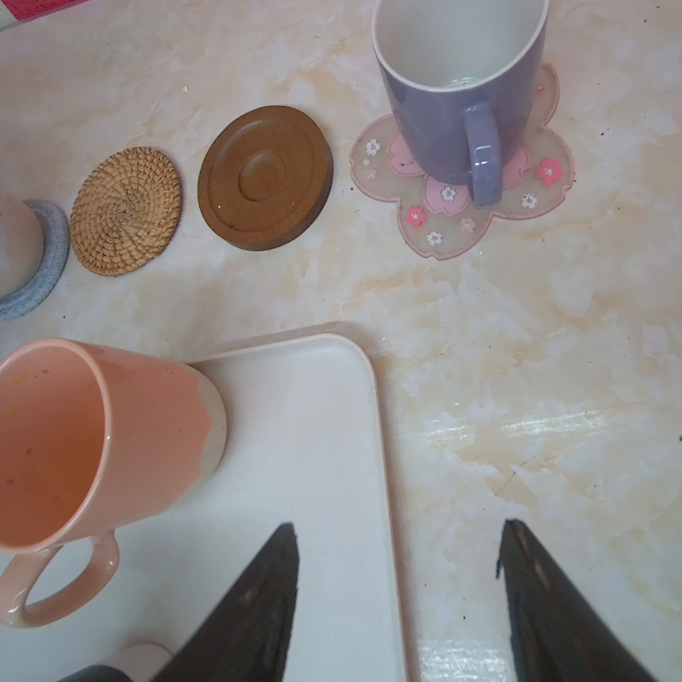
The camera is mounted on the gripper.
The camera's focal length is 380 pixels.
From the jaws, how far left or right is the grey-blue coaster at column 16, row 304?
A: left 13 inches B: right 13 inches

A

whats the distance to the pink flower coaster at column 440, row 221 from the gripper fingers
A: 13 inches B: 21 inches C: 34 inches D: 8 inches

D

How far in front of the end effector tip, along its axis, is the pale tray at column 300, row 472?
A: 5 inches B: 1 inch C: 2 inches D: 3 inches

A

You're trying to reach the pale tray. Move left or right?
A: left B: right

A

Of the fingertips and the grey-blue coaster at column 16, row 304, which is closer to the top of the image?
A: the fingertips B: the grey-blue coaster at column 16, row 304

B

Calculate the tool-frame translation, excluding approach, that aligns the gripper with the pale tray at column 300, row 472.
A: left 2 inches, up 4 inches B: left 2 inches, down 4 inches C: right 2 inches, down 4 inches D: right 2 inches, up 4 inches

B

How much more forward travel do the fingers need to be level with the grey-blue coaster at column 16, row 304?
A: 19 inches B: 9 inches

B

